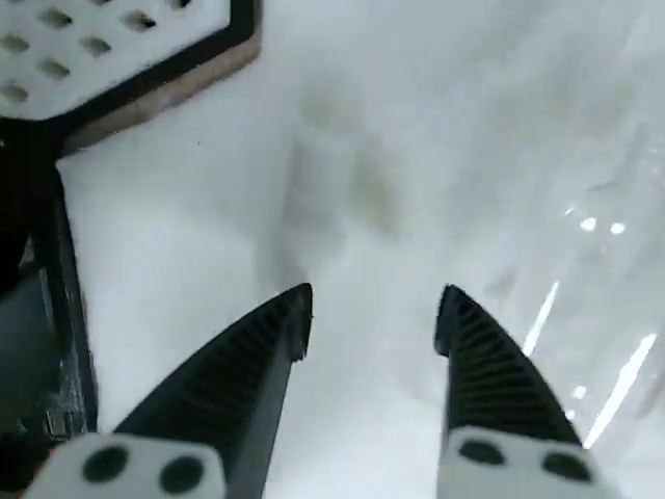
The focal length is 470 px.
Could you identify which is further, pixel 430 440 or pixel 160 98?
pixel 430 440

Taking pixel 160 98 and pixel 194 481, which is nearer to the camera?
pixel 194 481

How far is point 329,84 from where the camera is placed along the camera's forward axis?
121 mm

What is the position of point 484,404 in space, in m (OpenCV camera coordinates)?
(0.027, 0.030, 0.090)

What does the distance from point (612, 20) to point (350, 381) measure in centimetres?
12.8

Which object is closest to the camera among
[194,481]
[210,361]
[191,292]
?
[194,481]

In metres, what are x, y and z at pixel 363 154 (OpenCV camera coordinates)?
(0.006, -0.026, 0.128)

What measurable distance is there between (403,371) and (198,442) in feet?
0.29

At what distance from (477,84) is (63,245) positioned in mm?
120

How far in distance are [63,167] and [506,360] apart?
122 mm

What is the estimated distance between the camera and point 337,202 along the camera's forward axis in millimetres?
133

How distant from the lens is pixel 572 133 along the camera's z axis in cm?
12.8

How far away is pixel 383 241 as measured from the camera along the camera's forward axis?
0.14m

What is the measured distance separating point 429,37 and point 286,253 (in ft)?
0.23

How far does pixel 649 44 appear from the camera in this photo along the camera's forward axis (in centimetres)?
12.1

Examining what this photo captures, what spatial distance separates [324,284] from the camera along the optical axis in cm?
14.3

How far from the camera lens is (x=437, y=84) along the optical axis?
123mm

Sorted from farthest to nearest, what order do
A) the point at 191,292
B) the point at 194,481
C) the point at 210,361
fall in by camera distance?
the point at 191,292, the point at 210,361, the point at 194,481

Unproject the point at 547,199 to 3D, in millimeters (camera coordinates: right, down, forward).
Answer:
(59, -15, 135)

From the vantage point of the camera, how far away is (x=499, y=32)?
0.389 feet

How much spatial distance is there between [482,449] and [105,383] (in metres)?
0.12

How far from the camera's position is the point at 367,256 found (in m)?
0.14

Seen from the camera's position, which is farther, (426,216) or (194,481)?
(426,216)
